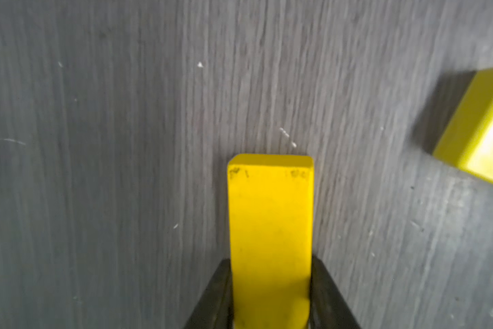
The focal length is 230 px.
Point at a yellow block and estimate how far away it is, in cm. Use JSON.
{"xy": [269, 181], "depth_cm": 7.2}
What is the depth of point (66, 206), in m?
0.105
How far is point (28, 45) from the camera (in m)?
0.094
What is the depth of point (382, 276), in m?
0.088
